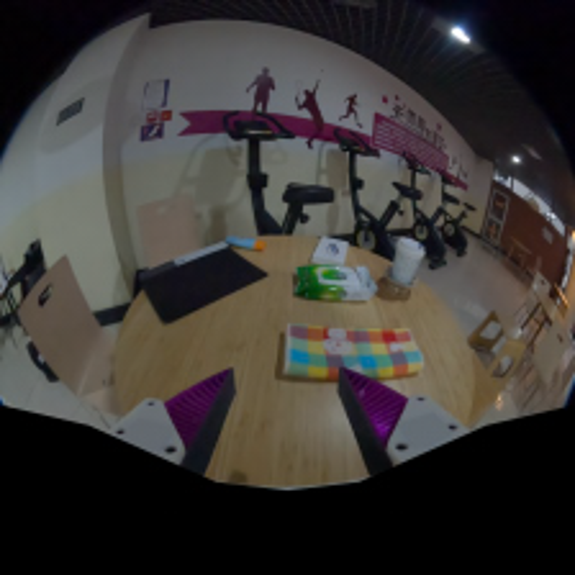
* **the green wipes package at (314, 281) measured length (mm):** 202
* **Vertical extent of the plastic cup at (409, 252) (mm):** 157
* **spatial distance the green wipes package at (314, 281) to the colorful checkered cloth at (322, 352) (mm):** 218
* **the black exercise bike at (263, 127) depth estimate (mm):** 1396
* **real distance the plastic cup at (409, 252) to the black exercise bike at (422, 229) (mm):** 2874
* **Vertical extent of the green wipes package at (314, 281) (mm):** 47
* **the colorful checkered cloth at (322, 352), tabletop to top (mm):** 28
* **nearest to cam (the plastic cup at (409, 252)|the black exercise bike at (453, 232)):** plastic cup
